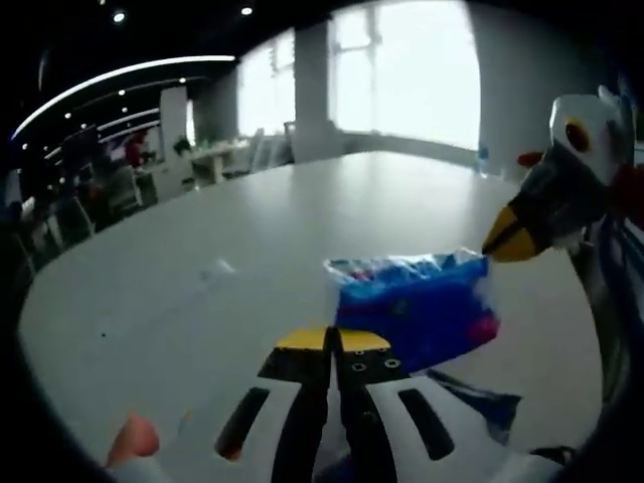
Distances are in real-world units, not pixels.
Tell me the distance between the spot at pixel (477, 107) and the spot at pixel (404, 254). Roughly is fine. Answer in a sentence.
A straight line from the spot at pixel (477, 107) to the spot at pixel (404, 254) would be 195 cm long.
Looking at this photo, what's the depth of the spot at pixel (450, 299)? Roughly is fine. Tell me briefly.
The depth of the spot at pixel (450, 299) is 12 cm.
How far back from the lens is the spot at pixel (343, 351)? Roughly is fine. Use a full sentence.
The distance between the camera and the spot at pixel (343, 351) comes out to 8 cm.
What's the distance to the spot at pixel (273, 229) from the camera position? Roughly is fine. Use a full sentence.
The distance between the camera and the spot at pixel (273, 229) comes out to 40 cm.
